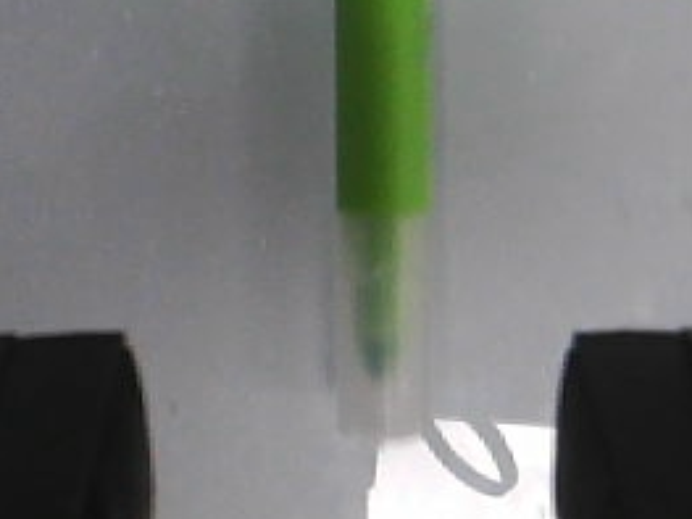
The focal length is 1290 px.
depth of point (540, 198)
A rough figure will do. Reply in plain English.

Point (540, 198) appears at a camera distance of 230 mm.

Quick one: depth of point (619, 80)? A rough figure will do. Reply in plain English.

The range from the camera to point (619, 80) is 230 mm.

Tell me the distance from the viewpoint to point (409, 446). A rough figure will do. Reply in plain English.

In camera coordinates, point (409, 446) has a depth of 233 mm.

camera to point (482, 277) distance pls
A rough figure will do. Reply in plain English.

Point (482, 277) appears at a camera distance of 231 mm.

Quick check: how far is point (540, 198) from point (132, 106)? A rough figure will do. Reply in plain English.

The straight-line distance between point (540, 198) and point (132, 106) is 74 mm.

Depth reading at point (430, 177)? A rough figure will do. Reply in plain English.

The estimated depth of point (430, 177) from the camera is 229 mm.

